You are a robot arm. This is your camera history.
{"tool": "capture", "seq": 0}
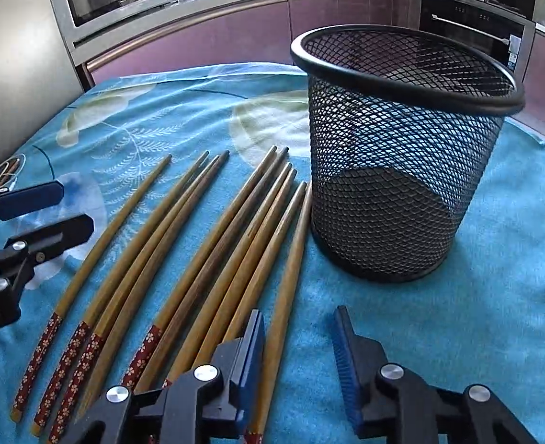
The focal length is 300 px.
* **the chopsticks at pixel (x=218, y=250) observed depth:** 15.5 centimetres
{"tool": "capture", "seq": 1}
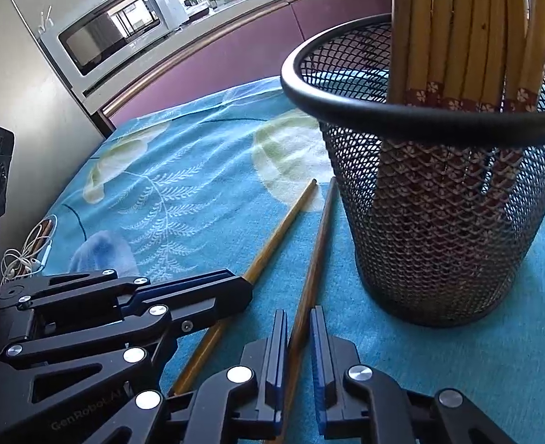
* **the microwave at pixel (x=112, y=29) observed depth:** 63.1 centimetres
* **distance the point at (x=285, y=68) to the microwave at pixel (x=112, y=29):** 90.4 centimetres
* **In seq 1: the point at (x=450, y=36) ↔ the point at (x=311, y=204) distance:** 12.1 centimetres
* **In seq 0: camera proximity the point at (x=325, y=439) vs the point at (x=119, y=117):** the point at (x=325, y=439)
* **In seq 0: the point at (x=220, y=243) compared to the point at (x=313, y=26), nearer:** the point at (x=220, y=243)
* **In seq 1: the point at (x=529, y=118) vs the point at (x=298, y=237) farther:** the point at (x=298, y=237)
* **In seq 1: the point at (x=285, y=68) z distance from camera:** 7.4 centimetres
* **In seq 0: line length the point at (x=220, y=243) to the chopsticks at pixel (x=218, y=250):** 0.4 centimetres
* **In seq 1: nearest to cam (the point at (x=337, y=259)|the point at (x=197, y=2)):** the point at (x=337, y=259)
